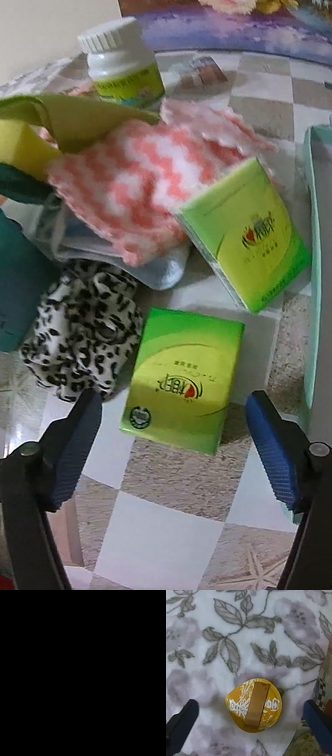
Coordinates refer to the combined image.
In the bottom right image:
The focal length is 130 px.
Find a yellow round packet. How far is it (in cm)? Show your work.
Pixel: (254, 705)
Opposite edges: (231, 718), (279, 692)
Size in the image = sqrt((279 - 231)^2 + (718 - 692)^2) = 55 px
Real size ≈ 5.0 cm
Depth = focal length * real size / size in the image = 130 * 5.0 / 55 = 11.8 cm
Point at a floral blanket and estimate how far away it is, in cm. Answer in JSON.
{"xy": [208, 624], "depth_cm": 15.0}
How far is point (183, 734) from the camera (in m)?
0.07
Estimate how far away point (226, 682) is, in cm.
13.3
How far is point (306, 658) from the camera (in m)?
0.14
